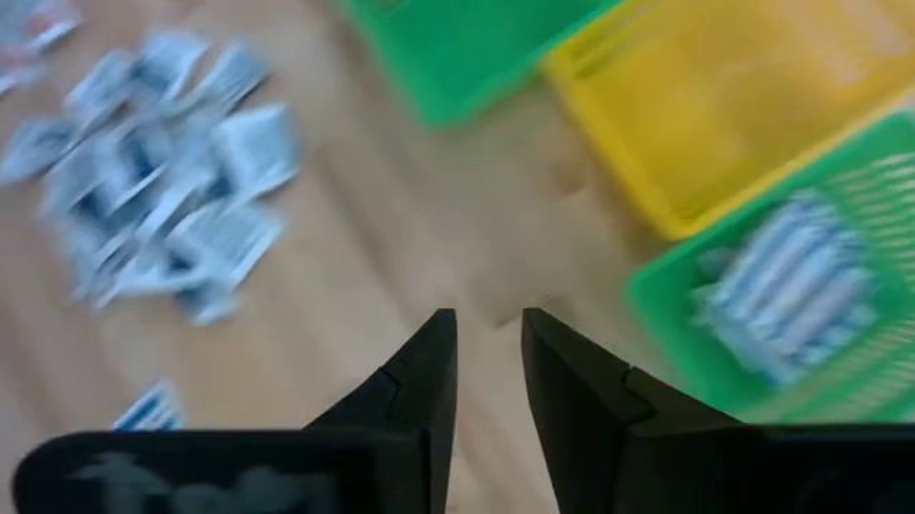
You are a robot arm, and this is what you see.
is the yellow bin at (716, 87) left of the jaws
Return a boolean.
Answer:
false
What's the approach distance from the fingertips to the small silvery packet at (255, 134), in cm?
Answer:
20.0cm
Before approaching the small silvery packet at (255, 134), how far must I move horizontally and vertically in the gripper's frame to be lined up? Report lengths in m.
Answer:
left: 0.135m / up: 0.026m
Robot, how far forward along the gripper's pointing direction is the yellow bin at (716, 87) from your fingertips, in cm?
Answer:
19.1cm
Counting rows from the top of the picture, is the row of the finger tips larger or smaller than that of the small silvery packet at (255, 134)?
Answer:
larger
